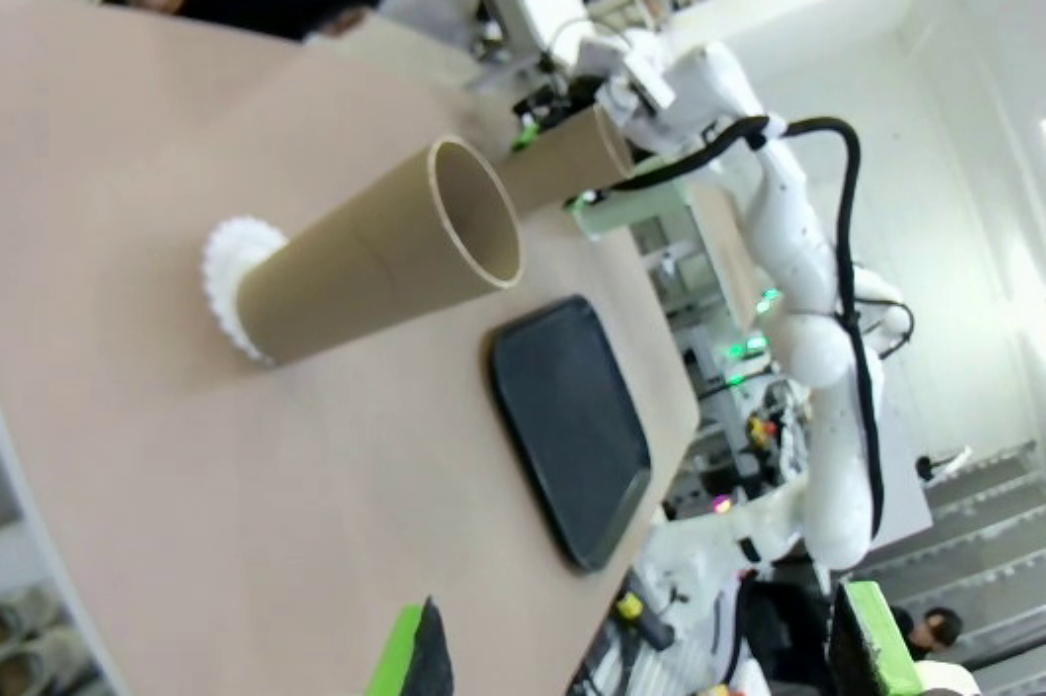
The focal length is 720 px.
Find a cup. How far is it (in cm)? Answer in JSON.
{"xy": [426, 240], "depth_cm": 33.7}
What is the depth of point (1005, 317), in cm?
489.3
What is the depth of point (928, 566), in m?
4.632
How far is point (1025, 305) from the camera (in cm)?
449.0
